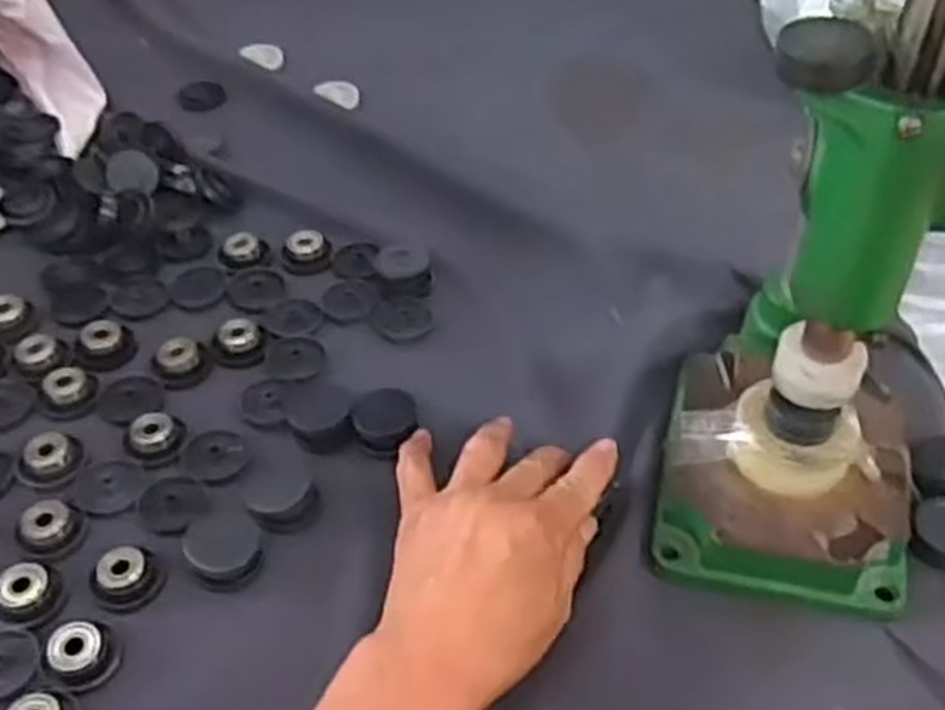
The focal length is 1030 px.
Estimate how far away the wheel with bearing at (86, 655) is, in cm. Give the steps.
Edges: (43, 655), (120, 655)
Actual size ≈ 3.3 cm
Size in the image = 120 - 43 = 77 px
Depth = focal length * actual size / size in the image = 1030 * 3.3 / 77 = 44.1 cm
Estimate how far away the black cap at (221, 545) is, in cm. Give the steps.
Edges: (181, 548), (262, 548)
Actual size ≈ 3.7 cm
Size in the image = 262 - 181 = 81 px
Depth = focal length * actual size / size in the image = 1030 * 3.7 / 81 = 47.0 cm
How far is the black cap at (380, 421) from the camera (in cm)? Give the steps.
Edges: (350, 421), (418, 421)
Actual size ≈ 3.5 cm
Size in the image = 418 - 350 = 68 px
Depth = focal length * actual size / size in the image = 1030 * 3.5 / 68 = 53.0 cm
